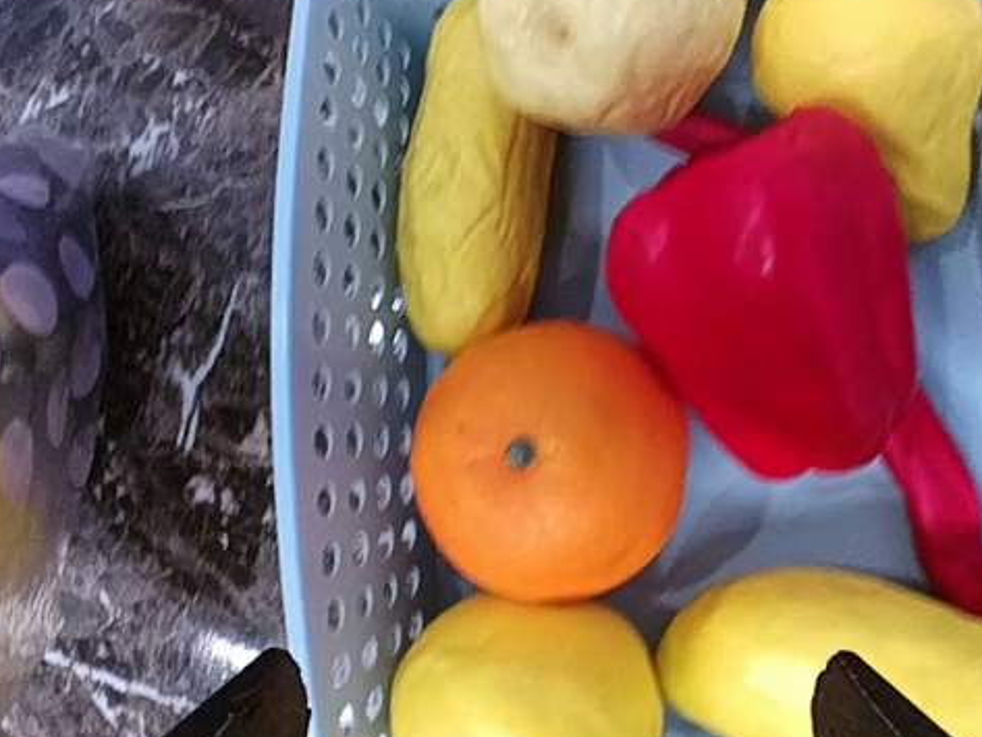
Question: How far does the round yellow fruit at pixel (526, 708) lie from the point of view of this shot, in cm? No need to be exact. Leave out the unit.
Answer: 15

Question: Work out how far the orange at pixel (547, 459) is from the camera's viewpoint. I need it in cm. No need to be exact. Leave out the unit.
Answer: 16

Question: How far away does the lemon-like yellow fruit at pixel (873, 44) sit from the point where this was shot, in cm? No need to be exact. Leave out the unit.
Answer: 17

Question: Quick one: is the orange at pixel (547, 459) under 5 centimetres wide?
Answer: Nope

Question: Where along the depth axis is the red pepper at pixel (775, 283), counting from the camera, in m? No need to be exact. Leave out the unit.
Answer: 0.14

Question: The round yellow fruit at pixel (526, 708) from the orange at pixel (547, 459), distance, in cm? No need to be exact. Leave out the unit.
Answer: 6

